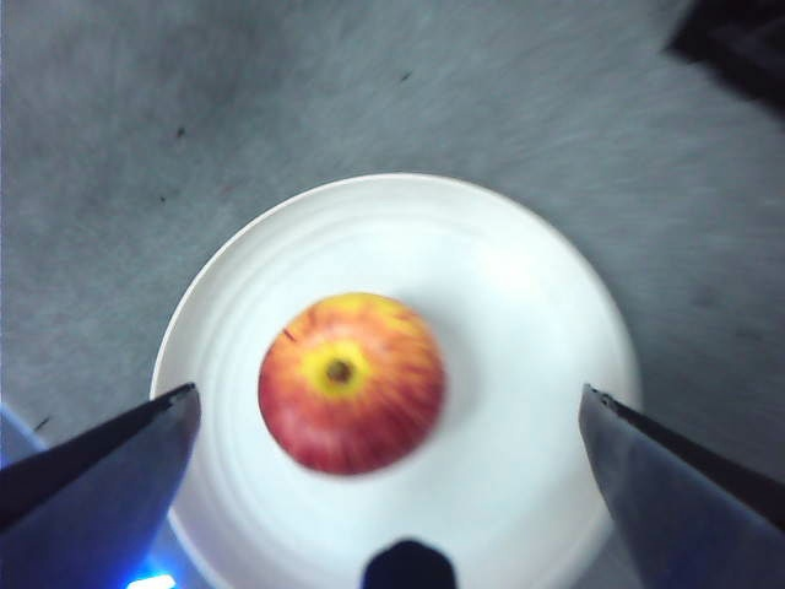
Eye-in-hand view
How long is a straight line from the fingertips to the plate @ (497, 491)? [inches] Tell me briefly. The plate is 5.1 inches away.
Along the gripper's forward direction, how far do the fingertips have left to the apple? [inches] Tell me briefly. Something like 2.0 inches.
Does reaching the apple mean moving the hand left or right? Tell me briefly. Left, judging by the image.
